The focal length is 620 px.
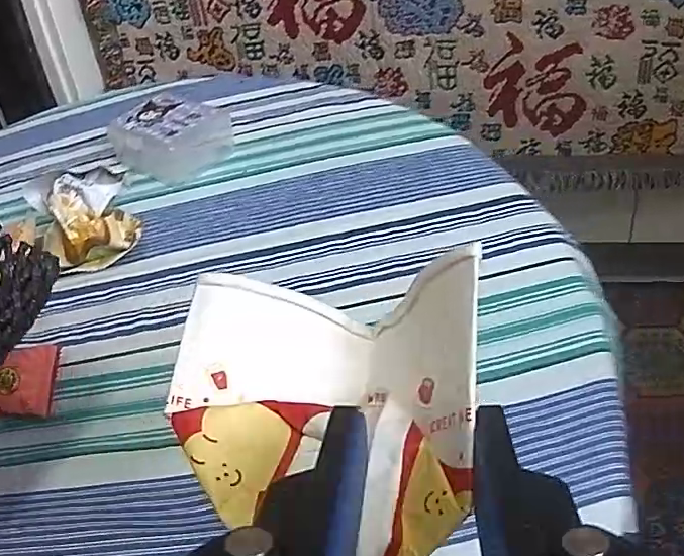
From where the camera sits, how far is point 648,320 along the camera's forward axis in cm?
82.6

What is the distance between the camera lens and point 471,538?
0.669ft

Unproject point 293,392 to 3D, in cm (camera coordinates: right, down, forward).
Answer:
(-1.1, 2.5, 13.3)

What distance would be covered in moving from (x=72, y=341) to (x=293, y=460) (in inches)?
9.03

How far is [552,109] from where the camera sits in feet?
2.216

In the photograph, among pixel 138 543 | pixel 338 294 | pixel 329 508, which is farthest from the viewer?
pixel 338 294

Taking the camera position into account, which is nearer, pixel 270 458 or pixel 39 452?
pixel 270 458

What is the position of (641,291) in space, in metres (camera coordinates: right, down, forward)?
(0.452, 0.023, 0.866)

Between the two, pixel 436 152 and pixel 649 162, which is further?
pixel 649 162

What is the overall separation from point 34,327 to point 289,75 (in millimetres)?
483

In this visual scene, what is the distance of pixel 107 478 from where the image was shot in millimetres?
246

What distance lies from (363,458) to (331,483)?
0.050 feet

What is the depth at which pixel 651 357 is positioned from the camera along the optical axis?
77.8cm

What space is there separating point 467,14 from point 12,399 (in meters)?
0.574

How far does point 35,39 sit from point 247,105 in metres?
0.384

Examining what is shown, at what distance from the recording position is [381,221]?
1.143ft

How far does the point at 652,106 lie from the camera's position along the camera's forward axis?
642 mm

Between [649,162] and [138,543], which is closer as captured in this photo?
[138,543]

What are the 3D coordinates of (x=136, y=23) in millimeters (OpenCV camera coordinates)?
(-258, -306, 688)

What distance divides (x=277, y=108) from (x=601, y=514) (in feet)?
1.254

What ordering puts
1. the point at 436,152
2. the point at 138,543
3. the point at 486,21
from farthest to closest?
1. the point at 486,21
2. the point at 436,152
3. the point at 138,543

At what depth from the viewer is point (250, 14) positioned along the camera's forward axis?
0.662 m

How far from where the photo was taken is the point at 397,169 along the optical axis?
387 mm
